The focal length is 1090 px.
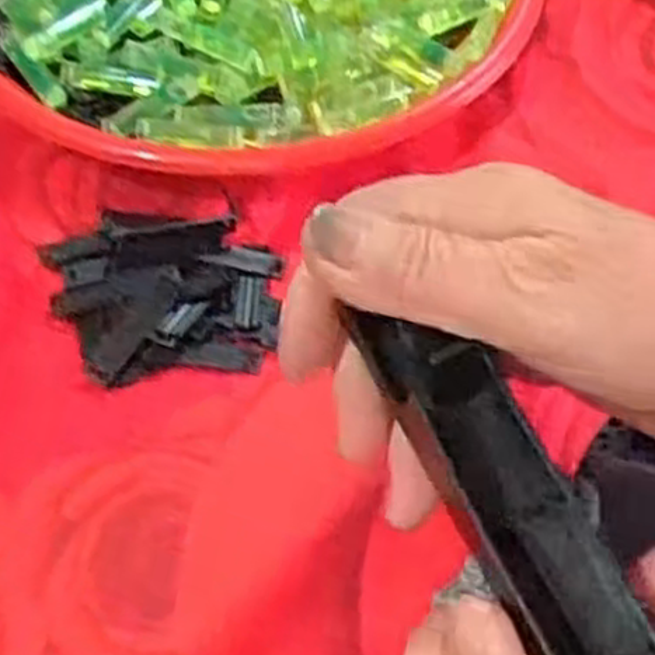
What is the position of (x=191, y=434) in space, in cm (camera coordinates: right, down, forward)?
(-4.5, 3.6, 37.2)

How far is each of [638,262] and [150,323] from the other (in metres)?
0.196

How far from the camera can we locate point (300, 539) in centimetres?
35.0

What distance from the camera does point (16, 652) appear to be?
0.330 meters

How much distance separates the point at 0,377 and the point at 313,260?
161 millimetres

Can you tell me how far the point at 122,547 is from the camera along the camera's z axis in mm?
348

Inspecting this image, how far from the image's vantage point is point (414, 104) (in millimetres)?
430

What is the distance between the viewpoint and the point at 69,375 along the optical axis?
0.388 m

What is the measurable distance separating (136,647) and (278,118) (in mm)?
203

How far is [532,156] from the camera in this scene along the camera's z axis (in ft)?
1.443

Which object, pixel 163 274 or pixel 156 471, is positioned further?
pixel 163 274

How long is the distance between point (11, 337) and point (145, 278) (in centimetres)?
5.0

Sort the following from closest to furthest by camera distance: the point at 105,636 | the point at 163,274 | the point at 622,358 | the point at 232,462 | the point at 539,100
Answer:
the point at 622,358 → the point at 105,636 → the point at 232,462 → the point at 163,274 → the point at 539,100

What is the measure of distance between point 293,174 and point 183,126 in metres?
0.046

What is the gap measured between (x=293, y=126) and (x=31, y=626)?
203mm

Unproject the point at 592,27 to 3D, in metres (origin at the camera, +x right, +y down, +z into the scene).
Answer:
(0.121, -0.137, 0.491)

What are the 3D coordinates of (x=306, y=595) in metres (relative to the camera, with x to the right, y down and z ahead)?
(-0.006, 0.084, 0.346)

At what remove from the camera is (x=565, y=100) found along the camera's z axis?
18.20 inches

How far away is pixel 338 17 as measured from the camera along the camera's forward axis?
0.443 metres

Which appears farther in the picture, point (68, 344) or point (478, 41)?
point (478, 41)

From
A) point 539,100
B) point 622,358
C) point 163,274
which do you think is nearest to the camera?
point 622,358

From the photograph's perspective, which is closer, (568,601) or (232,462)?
(568,601)

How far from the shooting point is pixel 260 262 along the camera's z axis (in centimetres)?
41.2
